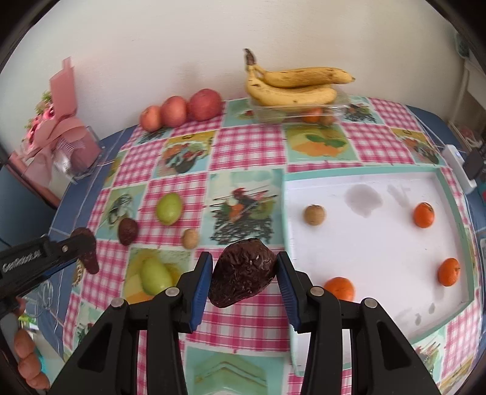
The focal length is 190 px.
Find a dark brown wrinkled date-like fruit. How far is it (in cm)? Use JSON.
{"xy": [245, 268], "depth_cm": 10.1}
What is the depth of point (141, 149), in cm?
37.9
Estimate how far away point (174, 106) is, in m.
0.356
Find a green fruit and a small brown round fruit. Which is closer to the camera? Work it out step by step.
Green fruit: at (169, 206), depth ≈ 24.1 cm
Small brown round fruit: at (314, 214), depth ≈ 19.9 cm
Depths: 19.9 < 24.1
Closer to the camera: small brown round fruit
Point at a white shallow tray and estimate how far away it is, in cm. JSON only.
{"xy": [368, 240], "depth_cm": 18.8}
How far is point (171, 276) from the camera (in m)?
0.221
